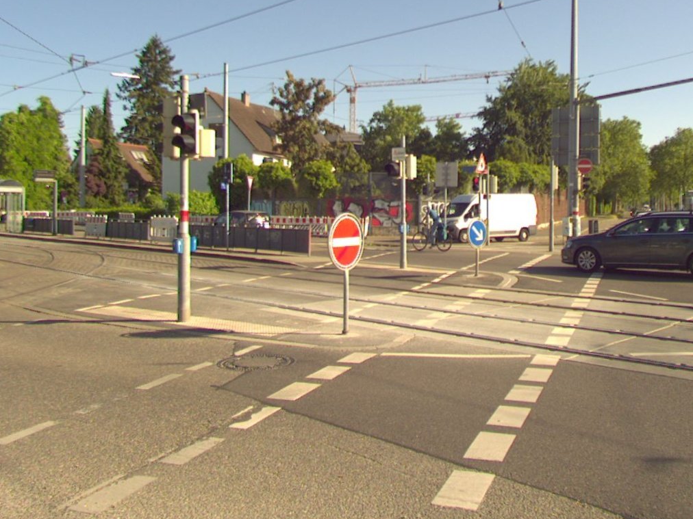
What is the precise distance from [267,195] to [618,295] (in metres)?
30.3

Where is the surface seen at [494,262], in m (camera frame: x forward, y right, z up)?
(20.11, 4.42, -0.09)

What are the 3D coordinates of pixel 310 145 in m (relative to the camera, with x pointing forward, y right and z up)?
(44.90, -2.29, 7.32)

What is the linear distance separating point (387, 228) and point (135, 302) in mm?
28315

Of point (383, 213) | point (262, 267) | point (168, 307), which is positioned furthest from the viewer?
point (383, 213)

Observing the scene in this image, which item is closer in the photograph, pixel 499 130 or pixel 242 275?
pixel 242 275

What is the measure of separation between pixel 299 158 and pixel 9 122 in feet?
133

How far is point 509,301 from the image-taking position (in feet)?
38.1

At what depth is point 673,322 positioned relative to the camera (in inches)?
361

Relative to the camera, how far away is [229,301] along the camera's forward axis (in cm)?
1166

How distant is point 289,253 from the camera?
22.3 metres

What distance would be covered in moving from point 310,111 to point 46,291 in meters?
32.9

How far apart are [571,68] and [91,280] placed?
2344 centimetres

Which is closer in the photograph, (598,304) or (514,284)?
(598,304)

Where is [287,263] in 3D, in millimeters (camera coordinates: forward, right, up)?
(19666, -1640, -98)

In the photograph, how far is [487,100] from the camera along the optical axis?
59.8 meters

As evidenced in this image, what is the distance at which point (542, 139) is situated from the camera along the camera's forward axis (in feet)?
183

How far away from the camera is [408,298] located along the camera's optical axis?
12.1 metres

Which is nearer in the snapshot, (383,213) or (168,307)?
(168,307)

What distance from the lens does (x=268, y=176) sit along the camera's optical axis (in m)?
40.0

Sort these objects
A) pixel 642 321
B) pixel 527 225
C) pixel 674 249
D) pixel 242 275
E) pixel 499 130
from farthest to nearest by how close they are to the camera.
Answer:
pixel 499 130 → pixel 527 225 → pixel 242 275 → pixel 674 249 → pixel 642 321

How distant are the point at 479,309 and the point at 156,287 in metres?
7.05

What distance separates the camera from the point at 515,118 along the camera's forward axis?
5541 cm
